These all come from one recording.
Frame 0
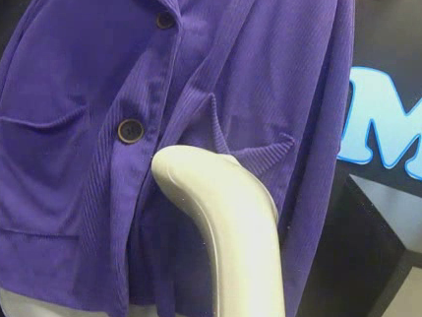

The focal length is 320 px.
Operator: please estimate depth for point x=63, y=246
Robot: approx. 11.1 in
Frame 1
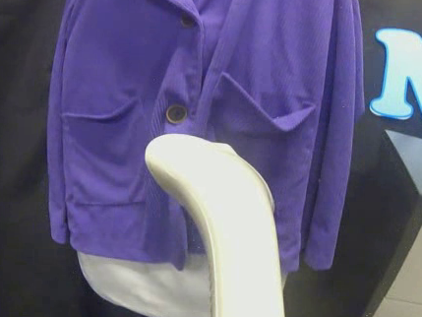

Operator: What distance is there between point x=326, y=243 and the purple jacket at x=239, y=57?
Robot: approx. 10.7 in
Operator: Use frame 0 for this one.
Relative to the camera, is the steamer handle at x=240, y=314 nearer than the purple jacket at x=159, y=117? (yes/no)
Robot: yes
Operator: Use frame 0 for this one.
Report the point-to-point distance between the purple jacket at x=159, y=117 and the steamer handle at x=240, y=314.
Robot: approx. 7.5 in
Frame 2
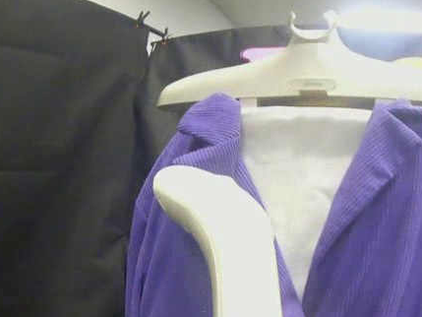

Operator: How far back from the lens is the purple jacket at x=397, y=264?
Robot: approx. 8.2 in
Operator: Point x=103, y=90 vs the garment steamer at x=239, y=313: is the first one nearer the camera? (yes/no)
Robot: no
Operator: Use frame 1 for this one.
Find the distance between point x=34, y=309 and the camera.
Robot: approx. 32.8 in
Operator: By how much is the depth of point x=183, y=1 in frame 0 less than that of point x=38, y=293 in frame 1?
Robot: 22.8 in
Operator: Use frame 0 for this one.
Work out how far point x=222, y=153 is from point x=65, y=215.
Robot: approx. 6.4 in
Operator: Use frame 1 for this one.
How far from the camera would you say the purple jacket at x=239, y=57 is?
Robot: approx. 12.6 in
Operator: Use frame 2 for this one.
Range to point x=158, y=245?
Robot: approx. 11.9 in
